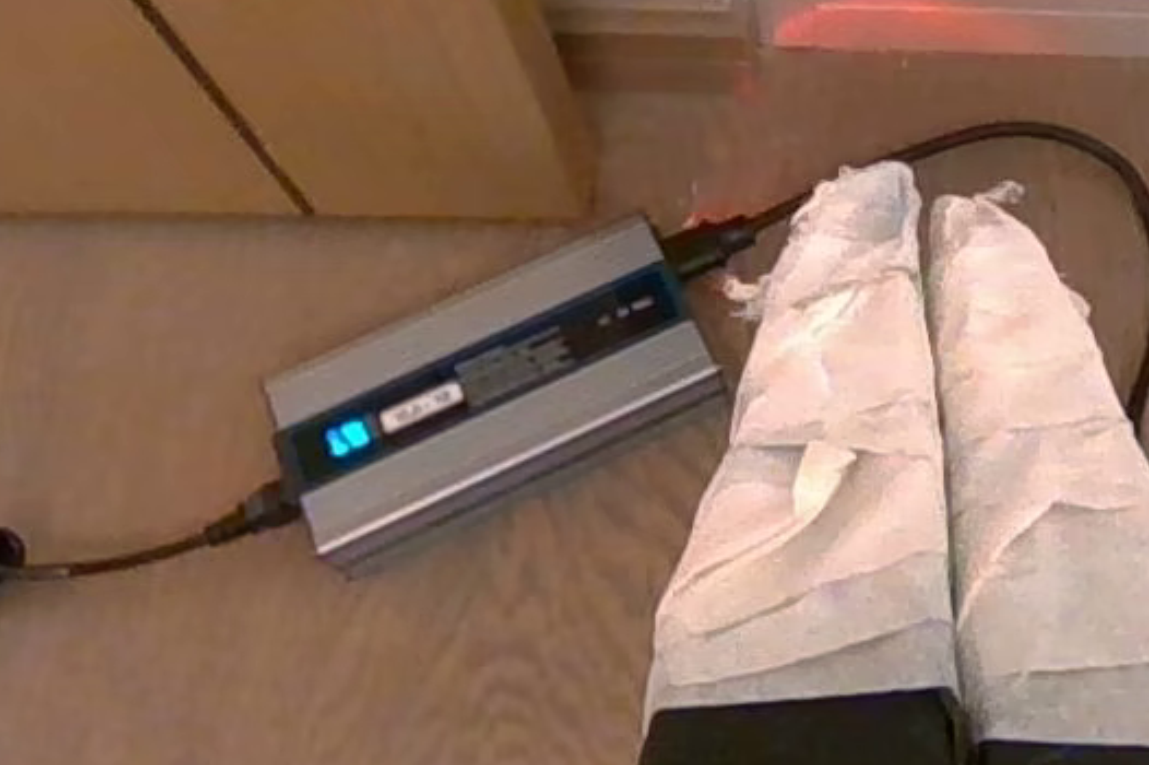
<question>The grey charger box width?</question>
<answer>10.9 cm</answer>
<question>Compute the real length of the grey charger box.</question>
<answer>22.4 cm</answer>
